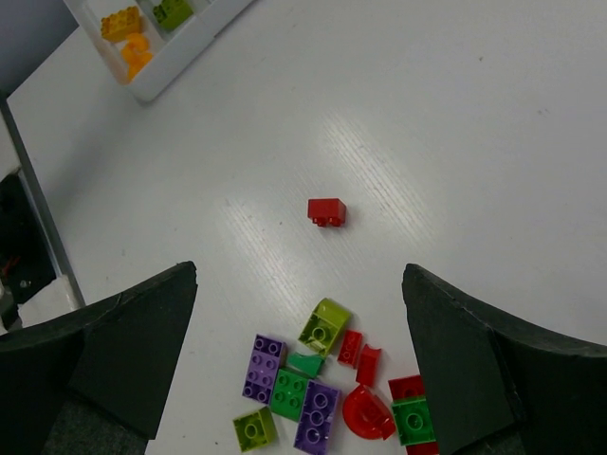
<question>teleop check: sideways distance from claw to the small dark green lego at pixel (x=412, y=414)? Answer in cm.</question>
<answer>right by 8.8</answer>
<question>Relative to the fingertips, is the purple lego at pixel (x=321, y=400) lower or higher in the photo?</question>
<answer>Lower</answer>
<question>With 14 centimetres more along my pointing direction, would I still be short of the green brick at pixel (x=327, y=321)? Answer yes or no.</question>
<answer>No</answer>
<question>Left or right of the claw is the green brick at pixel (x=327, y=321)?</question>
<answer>right</answer>
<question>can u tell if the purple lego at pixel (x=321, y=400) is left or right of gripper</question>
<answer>right</answer>
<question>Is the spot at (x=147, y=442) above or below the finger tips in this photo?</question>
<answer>Below</answer>
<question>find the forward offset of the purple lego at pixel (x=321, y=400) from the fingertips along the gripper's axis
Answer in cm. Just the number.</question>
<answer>1.6</answer>
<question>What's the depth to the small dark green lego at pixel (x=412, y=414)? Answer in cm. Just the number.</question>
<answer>30.1</answer>
